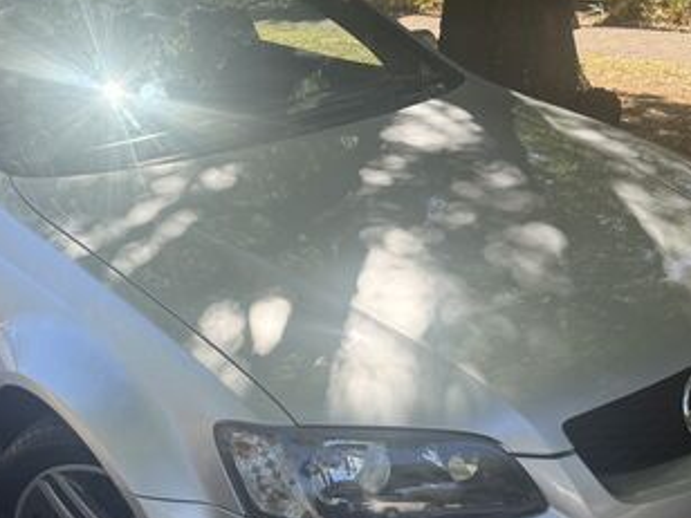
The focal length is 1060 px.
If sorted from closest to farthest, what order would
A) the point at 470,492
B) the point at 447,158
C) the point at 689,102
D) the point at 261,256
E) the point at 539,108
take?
1. the point at 470,492
2. the point at 261,256
3. the point at 447,158
4. the point at 539,108
5. the point at 689,102

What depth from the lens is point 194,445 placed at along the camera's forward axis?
197 cm

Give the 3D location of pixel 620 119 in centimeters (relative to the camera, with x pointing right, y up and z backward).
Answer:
(177, 89, -711)

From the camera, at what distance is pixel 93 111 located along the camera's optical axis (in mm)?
2930

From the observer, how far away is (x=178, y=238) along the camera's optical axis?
7.92 ft

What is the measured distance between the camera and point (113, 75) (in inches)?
120

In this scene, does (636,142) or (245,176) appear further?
(636,142)

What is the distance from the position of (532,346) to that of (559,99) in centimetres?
442

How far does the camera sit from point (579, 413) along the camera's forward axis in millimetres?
1991

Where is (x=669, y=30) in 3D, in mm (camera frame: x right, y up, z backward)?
(3215, 2264, -11049)

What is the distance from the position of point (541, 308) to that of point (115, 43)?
1612 mm

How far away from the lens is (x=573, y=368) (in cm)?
204

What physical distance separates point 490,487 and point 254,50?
6.36 ft

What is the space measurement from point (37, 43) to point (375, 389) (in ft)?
5.52

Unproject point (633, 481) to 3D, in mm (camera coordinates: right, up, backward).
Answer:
(545, -423, -2030)

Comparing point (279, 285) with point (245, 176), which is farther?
point (245, 176)

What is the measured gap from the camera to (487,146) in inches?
120

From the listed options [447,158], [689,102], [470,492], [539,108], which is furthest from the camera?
[689,102]

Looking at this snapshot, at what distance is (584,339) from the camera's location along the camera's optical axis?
2121mm

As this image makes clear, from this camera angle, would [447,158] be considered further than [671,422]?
Yes

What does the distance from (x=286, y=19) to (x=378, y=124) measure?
0.85 meters

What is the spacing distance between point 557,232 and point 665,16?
31.4ft

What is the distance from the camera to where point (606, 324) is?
2.18 m
